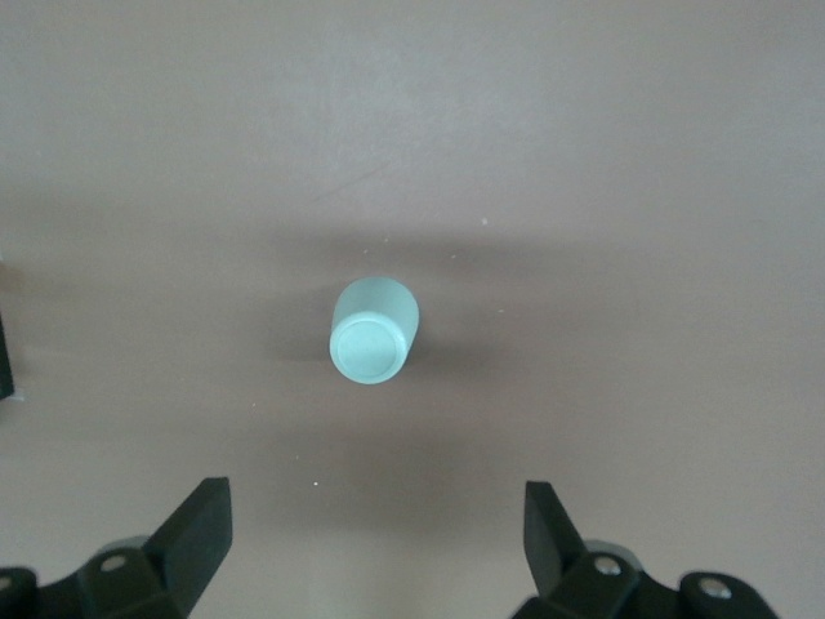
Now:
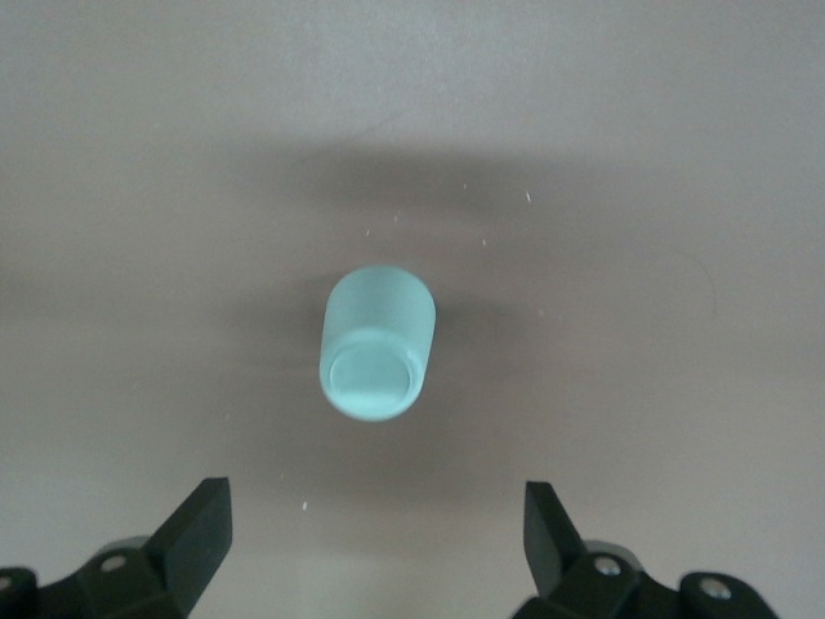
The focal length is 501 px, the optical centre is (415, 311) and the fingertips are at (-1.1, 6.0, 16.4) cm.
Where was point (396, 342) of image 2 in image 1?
[387, 322]
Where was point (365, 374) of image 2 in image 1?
[363, 346]
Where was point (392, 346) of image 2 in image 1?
[384, 324]
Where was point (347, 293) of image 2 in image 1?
[351, 291]
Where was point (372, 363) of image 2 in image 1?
[368, 337]
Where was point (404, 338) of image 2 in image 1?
[393, 321]
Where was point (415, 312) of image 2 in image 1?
[403, 307]
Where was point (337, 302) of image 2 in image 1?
[343, 301]
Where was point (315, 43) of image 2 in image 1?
[328, 116]
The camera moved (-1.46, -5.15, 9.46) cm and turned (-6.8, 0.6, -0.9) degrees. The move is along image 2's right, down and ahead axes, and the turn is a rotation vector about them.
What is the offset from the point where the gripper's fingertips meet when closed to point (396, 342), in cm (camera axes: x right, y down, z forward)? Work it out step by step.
In image 1: (387, 322)
Lens distortion: small
Corrected for the turn = (387, 322) rotated by (6.8, -0.6, 0.9) degrees = (382, 262)
Disparity in y = 262 - 342 = -80 px
Pixels from centre = 262 - 311 = -49 px
Depth = (focal length * move down - pixels from centre * move ahead) / disparity = (501 * (-5.15) - (-49) * 9.46) / (-80) = (-2580.15 - (-463.54)) / (-80) = -2116.61 / (-80) = 26.5 cm
Right of the camera = (x - centre x) * depth / focal length = (396 - 415) * 26.5 / 501 = -1.0 cm
Down from the camera = (y - centre y) * depth / focal length = (342 - 311) * 26.5 / 501 = 1.6 cm
From the fingertips = (right, down, depth) - fingertips = (-1.0, 1.6, 26.5) - (-1.1, 6.0, 16.4) = (0.1, -4.4, 10.1) cm
Between the fingers? no
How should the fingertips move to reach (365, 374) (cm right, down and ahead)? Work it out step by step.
In image 1: (363, 346)
Lens distortion: small
Corrected for the turn = (363, 346) rotated by (6.8, -0.6, 0.9) degrees = (358, 286)
Disparity in y = 286 - 374 = -88 px
Pixels from centre = 286 - 311 = -25 px
Depth = (focal length * move down - pixels from centre * move ahead) / disparity = (501 * (-5.15) - (-25) * 9.46) / (-88) = (-2580.15 - (-236.5)) / (-88) = -2343.65 / (-88) = 26.6 cm
Right of the camera = (x - centre x) * depth / focal length = (365 - 415) * 26.6 / 501 = -2.7 cm
Down from the camera = (y - centre y) * depth / focal length = (374 - 311) * 26.6 / 501 = 3.3 cm
From the fingertips = (right, down, depth) - fingertips = (-2.7, 3.3, 26.6) - (-1.1, 6.0, 16.4) = (-1.6, -2.7, 10.2) cm
Between the fingers? no
